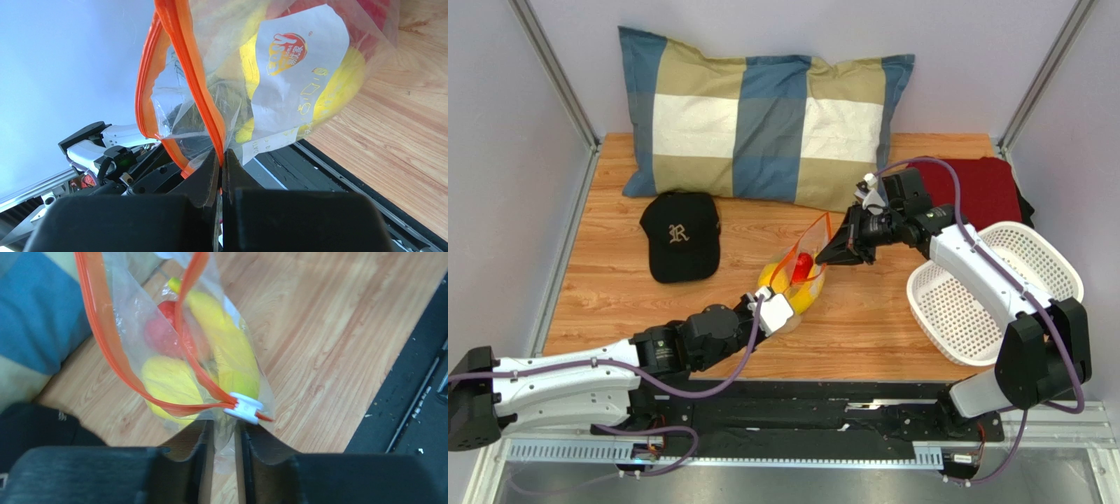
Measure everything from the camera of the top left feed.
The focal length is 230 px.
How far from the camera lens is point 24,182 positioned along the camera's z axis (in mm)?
714

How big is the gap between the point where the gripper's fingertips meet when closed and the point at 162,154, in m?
0.162

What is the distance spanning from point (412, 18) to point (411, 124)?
0.102 meters

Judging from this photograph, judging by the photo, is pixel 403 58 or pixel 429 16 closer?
pixel 429 16

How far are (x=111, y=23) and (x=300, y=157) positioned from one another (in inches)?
23.93

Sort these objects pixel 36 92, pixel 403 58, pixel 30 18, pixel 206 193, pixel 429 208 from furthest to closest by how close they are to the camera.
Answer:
1. pixel 36 92
2. pixel 30 18
3. pixel 429 208
4. pixel 403 58
5. pixel 206 193

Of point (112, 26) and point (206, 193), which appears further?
point (112, 26)

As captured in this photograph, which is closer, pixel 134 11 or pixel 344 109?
pixel 344 109

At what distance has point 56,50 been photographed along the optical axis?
0.600 meters

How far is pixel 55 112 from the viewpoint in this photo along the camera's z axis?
2.177 ft

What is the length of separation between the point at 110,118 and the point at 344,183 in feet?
2.280

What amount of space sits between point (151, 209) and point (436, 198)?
0.321 meters

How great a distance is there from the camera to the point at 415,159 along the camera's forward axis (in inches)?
9.42

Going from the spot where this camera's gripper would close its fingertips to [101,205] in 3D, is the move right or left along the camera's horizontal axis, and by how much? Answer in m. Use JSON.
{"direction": "left", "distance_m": 0.017}

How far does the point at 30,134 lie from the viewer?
0.661 meters

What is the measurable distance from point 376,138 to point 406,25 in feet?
0.420

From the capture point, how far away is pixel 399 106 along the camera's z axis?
0.231 m

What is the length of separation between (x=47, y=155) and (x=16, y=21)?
389 millimetres

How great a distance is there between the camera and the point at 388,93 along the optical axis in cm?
23.4

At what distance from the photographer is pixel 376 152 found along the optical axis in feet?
0.901

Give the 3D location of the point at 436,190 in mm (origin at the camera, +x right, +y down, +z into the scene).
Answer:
(226, 69, 234)

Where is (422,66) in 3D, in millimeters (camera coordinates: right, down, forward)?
(181, -53, 200)

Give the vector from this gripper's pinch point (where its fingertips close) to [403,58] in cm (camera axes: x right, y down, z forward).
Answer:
(17.2, -8.0, 6.1)

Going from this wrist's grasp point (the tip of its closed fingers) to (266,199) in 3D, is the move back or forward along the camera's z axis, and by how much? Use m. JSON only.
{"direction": "back", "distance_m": 0.116}

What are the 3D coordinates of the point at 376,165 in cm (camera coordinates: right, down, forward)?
(19.6, 5.0, 28.2)

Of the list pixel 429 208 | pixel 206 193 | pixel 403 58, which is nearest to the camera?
pixel 206 193

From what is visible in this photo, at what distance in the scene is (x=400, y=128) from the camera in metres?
0.238
